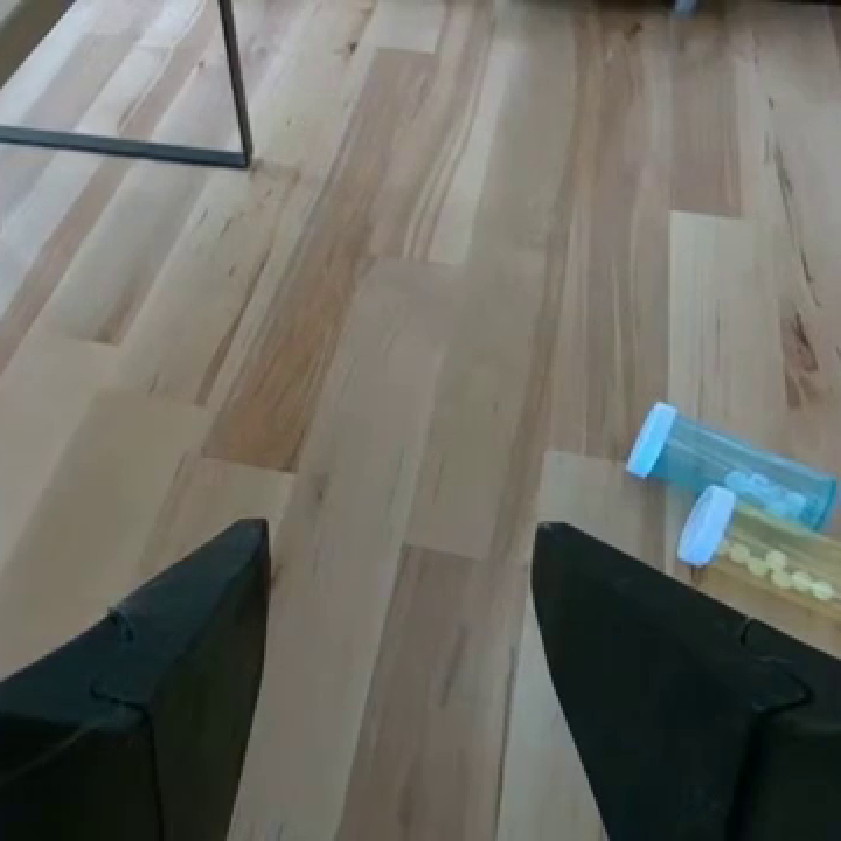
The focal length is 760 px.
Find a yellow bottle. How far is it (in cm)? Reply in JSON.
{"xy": [786, 559], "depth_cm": 24.4}
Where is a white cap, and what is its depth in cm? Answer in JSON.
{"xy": [706, 524], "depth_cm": 23.7}
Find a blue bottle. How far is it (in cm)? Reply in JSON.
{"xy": [685, 454], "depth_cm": 25.7}
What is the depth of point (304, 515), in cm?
26.8
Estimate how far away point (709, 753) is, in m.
0.066
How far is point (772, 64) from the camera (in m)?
0.407
